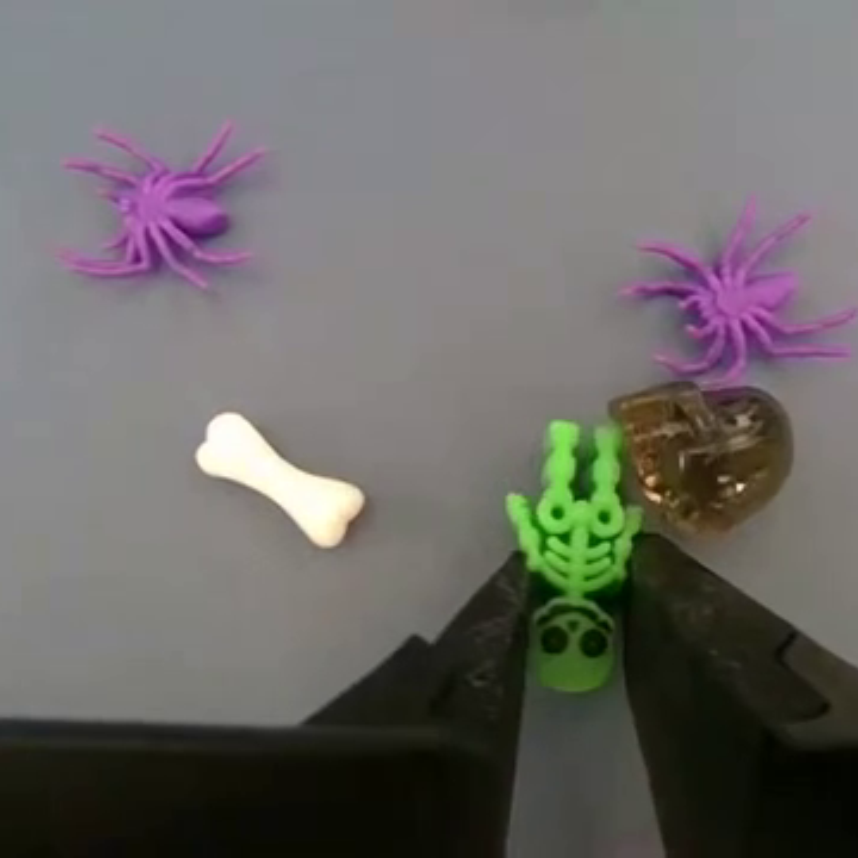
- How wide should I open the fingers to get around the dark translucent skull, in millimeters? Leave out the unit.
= 23
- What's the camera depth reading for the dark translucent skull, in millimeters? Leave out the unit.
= 101
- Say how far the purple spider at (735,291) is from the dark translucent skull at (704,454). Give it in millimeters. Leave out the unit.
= 29
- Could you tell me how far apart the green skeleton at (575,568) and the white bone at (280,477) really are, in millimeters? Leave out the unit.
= 43
